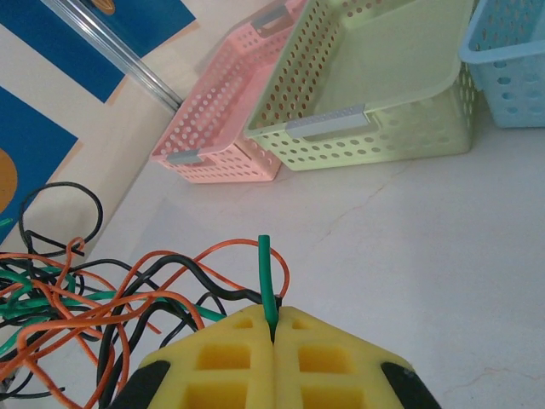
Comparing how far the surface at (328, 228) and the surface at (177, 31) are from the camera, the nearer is the surface at (328, 228).
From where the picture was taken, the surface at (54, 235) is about 0.720 m away.
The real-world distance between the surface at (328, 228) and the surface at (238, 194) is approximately 0.168 m.
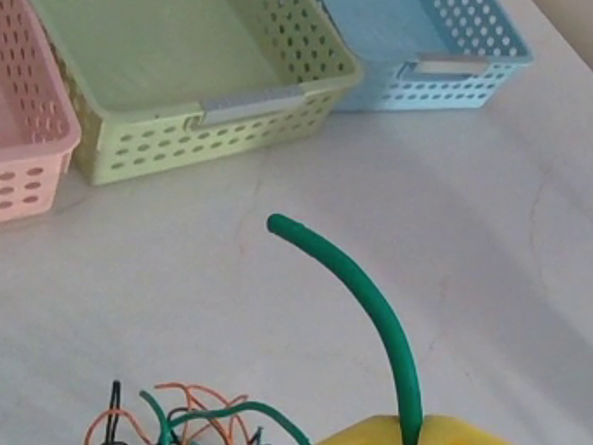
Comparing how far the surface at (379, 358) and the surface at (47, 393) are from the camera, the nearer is the surface at (47, 393).
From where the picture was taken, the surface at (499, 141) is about 0.666 m away.
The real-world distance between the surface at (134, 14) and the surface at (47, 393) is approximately 0.322 m.
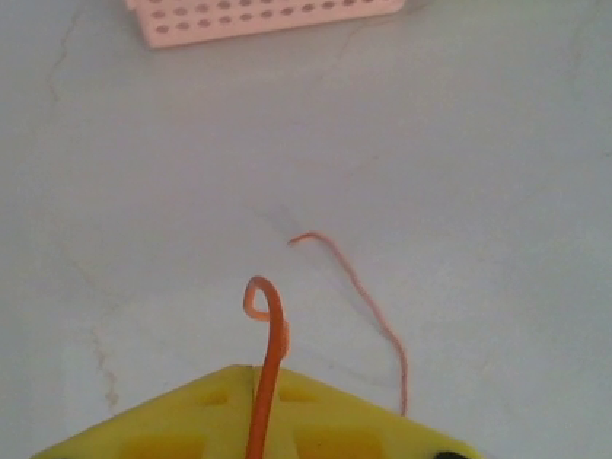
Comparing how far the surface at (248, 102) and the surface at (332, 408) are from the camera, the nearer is the surface at (332, 408).
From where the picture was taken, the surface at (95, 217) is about 0.354 m away.
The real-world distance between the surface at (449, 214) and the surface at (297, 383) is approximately 0.295 m.
